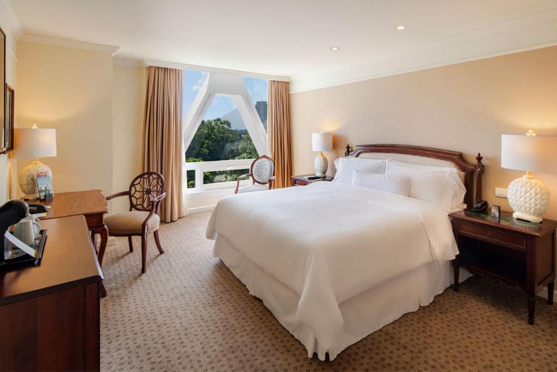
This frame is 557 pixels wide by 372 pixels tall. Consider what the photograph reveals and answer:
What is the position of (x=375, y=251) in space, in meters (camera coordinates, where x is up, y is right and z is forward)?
(-0.49, 0.72, 2.20)

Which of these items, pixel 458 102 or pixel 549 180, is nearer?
pixel 549 180

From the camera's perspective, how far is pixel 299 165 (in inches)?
245

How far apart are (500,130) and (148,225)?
3973 mm

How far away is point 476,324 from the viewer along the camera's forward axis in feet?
7.77

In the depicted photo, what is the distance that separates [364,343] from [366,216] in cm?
100

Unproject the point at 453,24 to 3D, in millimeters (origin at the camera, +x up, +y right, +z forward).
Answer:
(1666, 1815, 3029)

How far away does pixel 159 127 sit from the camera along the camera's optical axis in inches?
195

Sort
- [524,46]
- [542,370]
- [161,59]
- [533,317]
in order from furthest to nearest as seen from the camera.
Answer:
[161,59] → [524,46] → [533,317] → [542,370]

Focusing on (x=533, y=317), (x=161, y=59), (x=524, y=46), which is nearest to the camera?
(x=533, y=317)

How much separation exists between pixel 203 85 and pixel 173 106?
2.71 feet

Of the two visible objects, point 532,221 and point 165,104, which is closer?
point 532,221

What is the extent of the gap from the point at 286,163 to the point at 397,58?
9.81 feet

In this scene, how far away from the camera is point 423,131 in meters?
3.81

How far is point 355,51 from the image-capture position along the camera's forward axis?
4059mm

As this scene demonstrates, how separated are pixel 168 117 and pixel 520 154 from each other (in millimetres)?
4793

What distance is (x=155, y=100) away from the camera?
489cm

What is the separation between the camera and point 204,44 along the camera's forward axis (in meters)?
3.87

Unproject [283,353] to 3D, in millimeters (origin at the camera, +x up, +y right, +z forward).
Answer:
(-1183, 37, 2068)

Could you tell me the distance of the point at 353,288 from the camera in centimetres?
204

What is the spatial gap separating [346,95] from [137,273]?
13.2ft

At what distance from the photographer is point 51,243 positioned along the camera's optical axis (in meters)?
1.65
